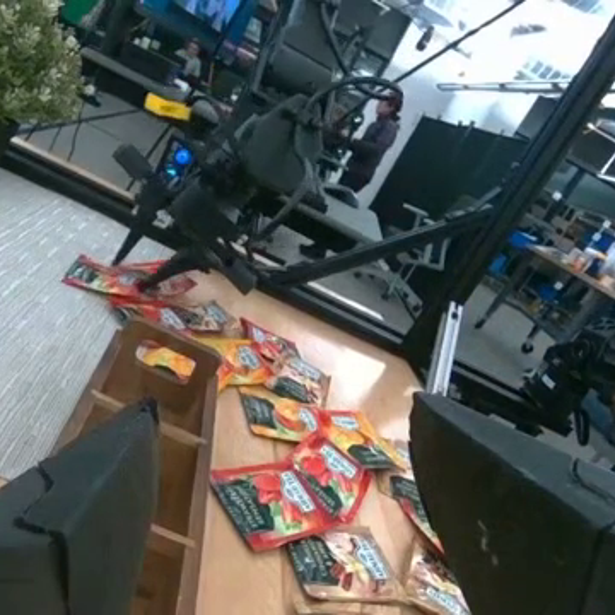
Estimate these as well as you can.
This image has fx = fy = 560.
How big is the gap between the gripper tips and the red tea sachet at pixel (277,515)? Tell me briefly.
roughly 272 mm
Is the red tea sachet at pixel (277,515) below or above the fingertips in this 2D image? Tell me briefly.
In the 2D image, the red tea sachet at pixel (277,515) is below the fingertips.
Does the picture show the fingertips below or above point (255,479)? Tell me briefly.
In the picture, the fingertips are above point (255,479).
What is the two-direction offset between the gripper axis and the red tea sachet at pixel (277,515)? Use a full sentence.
It's 20 mm right and 189 mm down in the gripper's frame.
